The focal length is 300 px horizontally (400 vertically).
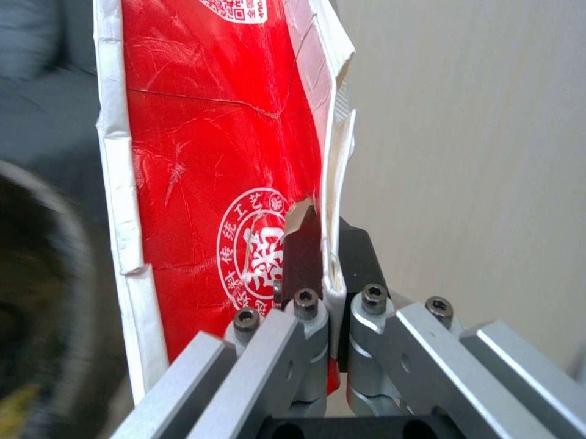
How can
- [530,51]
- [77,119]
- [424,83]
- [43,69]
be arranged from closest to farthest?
[530,51], [424,83], [77,119], [43,69]

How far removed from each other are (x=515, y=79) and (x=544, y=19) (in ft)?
0.252

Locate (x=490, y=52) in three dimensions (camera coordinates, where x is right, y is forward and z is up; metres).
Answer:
(0.365, 0.548, 0.235)

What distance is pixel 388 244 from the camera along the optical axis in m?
0.787

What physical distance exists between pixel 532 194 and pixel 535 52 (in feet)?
0.644

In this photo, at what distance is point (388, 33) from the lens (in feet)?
2.063

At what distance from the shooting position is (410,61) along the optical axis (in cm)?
62.8

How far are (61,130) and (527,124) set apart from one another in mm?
1070

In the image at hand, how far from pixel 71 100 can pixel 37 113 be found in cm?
10.9

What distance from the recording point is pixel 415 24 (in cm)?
59.4

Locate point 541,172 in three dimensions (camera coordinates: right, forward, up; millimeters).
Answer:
(477, 568, 69)

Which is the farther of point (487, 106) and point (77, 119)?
point (77, 119)

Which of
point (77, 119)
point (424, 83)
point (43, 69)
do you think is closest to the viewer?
point (424, 83)

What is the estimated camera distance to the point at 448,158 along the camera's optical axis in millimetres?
669

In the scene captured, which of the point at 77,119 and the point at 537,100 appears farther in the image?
the point at 77,119

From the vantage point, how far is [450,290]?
0.696m

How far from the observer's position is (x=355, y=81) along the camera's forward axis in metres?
0.705

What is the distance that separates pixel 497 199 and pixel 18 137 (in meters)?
1.096

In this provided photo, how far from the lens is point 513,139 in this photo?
586 millimetres

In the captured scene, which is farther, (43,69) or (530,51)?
(43,69)

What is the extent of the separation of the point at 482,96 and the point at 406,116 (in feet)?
0.490

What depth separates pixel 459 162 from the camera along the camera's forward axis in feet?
2.170

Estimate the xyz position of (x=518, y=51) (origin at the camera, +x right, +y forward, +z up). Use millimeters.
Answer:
(401, 527, 227)
